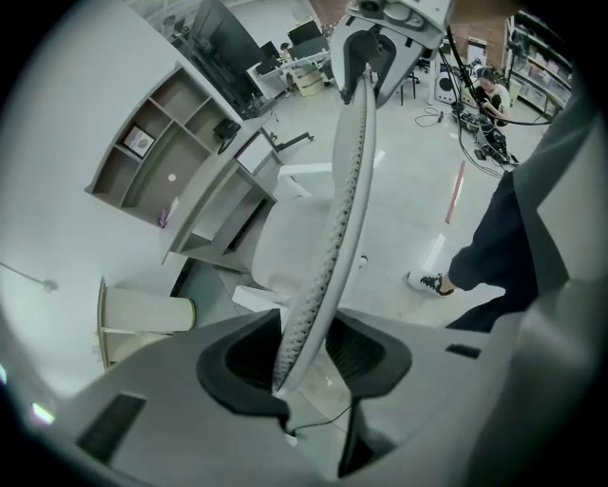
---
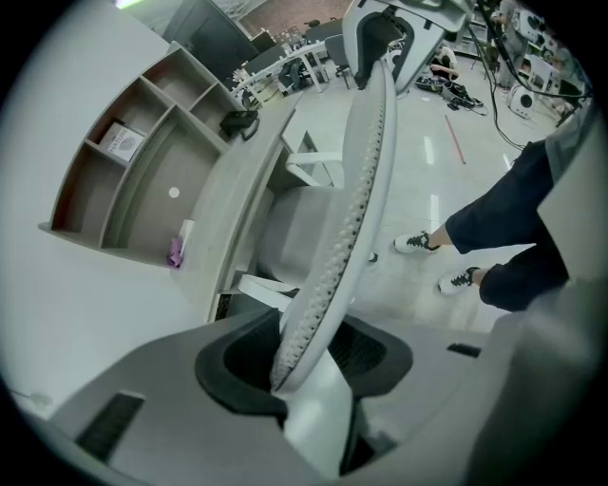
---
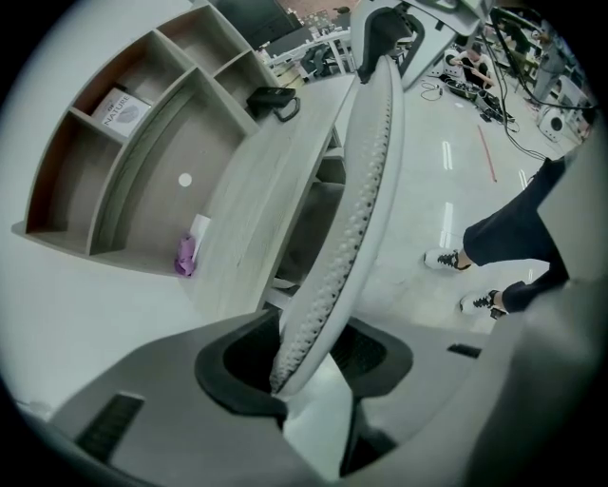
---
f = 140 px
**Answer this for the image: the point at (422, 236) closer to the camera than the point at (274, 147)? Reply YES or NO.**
NO.

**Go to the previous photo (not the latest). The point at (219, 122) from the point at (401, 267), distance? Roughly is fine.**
1.33 m.

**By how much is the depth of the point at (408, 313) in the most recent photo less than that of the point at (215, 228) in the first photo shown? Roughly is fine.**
0.49 m.

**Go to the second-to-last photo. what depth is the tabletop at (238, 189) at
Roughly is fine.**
0.44 m.

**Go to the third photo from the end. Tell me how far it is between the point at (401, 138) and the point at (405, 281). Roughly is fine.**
1.29 m.

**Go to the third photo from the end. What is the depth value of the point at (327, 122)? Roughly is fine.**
1.51 m.

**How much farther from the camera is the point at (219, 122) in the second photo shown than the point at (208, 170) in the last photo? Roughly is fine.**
0.12 m.

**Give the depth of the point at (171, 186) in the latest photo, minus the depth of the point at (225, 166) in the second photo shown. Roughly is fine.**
-0.16 m.

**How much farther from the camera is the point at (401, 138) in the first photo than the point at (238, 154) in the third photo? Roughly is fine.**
0.52 m.

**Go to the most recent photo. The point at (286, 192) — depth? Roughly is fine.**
0.32 m.

